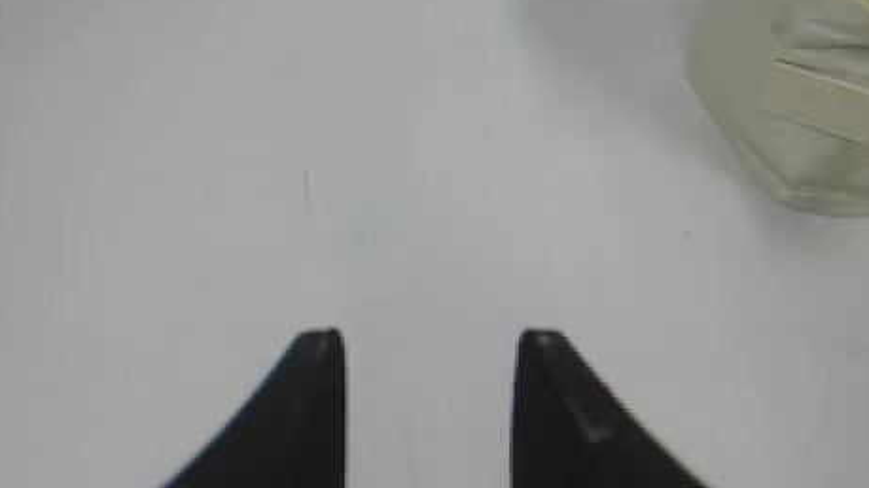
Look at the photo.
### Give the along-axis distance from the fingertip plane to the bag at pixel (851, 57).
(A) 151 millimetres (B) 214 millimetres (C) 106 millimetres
(B) 214 millimetres

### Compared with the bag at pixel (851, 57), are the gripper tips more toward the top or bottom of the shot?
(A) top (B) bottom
(B) bottom

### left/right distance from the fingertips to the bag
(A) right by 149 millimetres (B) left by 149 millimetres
(A) right by 149 millimetres

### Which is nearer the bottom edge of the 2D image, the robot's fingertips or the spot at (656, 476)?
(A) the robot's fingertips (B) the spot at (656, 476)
(B) the spot at (656, 476)

